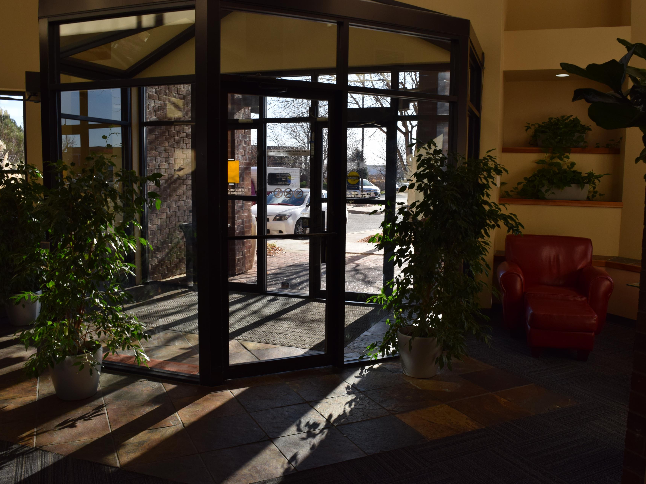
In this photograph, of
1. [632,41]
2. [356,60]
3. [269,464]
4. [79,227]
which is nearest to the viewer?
[269,464]

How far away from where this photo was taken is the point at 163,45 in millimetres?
3608

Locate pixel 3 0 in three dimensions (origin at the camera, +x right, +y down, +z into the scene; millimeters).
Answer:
(-3617, -2737, 6018)

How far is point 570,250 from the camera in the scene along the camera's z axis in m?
5.13

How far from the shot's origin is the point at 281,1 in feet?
11.8

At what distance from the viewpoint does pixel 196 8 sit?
136 inches

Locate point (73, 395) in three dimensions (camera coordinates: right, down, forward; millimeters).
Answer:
(-1620, 998, 3444)

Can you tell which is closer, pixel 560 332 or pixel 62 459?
pixel 62 459

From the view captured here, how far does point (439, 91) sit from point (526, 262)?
2.00 meters

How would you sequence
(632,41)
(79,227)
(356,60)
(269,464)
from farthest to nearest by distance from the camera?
(632,41)
(356,60)
(79,227)
(269,464)

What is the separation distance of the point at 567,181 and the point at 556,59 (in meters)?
1.34

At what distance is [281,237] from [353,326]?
0.93 metres

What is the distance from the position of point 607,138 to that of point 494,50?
1.86 metres

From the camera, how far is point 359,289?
4182 mm

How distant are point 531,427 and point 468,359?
122cm

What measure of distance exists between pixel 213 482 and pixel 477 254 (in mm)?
2280

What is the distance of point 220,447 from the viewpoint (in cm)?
288

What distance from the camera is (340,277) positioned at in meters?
4.00

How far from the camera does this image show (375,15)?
12.7ft

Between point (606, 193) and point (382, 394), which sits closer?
point (382, 394)

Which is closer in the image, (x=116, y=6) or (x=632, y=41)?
(x=116, y=6)

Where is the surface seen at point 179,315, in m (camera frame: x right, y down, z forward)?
(-1.02, 0.53, 3.78)

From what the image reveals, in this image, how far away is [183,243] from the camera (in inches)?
147
